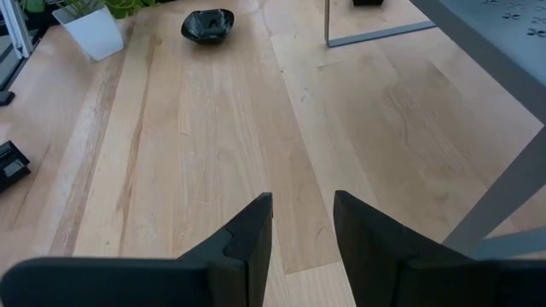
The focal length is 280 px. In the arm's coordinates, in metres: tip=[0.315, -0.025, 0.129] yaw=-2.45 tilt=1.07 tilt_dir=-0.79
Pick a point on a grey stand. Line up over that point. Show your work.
Grey stand: pixel (339, 42)
Where the gripper would land: (313, 290)
Gap right in the picture ≈ 0.067 m
Gap up in the picture ≈ 0.325 m
Picture right, in the arm's axes = (cos(yaw), sin(yaw)) = (cos(-2.45), sin(-2.45)) = (-0.770, -0.638)
Picture up, in the arm's axes = (-sin(yaw), cos(yaw)) = (0.638, -0.770)
Move = gap right × picture right + gap up × picture up = 0.067 × (-0.770, -0.638) + 0.325 × (0.638, -0.770) = (0.156, -0.293) m
New position = tip + move = (0.315, -0.025) + (0.156, -0.293) = (0.471, -0.318) m
Length of the move = √(0.156² + (-0.293)²) = 0.332 m
Lined up to begin with (within 0.02 m)? 0.332 ≥ 0.02, so no
